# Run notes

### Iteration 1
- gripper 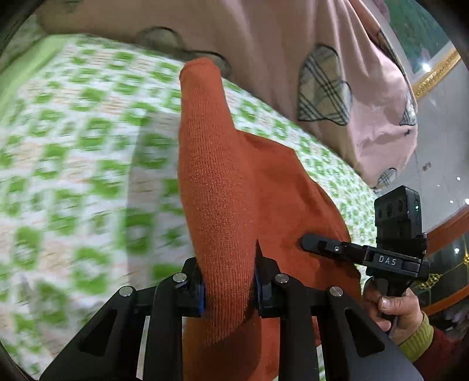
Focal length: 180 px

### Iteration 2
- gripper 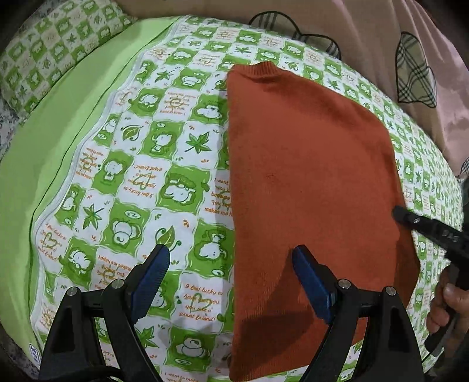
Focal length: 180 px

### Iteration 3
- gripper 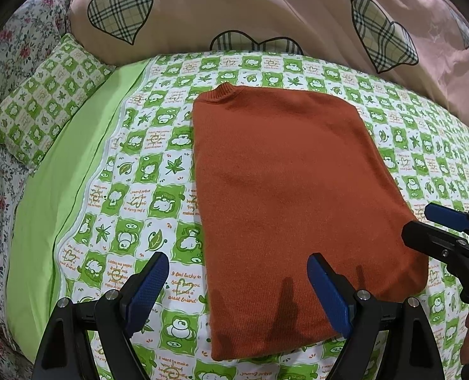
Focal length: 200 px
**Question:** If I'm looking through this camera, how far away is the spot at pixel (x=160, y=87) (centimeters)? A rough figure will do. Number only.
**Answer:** 31

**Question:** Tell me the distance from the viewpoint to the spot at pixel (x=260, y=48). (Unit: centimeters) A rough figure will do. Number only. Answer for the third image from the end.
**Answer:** 23

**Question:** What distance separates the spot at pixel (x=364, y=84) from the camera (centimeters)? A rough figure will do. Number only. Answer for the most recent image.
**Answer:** 30

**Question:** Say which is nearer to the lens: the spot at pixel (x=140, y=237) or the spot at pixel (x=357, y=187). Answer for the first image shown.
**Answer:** spot at pixel (x=140, y=237)

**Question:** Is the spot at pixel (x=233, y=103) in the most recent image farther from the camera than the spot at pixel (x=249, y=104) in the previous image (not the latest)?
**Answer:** Yes.

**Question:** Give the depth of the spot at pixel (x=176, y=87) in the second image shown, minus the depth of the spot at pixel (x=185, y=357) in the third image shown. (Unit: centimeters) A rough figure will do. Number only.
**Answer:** 6

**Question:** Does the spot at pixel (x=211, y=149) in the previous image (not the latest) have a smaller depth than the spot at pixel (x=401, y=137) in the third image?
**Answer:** Yes.

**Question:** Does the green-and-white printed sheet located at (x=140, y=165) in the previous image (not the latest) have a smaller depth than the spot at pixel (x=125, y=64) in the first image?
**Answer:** Yes.

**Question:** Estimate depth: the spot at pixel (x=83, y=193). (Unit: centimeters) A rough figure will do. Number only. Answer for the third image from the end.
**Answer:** 13

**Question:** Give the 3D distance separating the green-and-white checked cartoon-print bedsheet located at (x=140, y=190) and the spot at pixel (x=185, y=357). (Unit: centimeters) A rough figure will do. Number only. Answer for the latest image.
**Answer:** 20

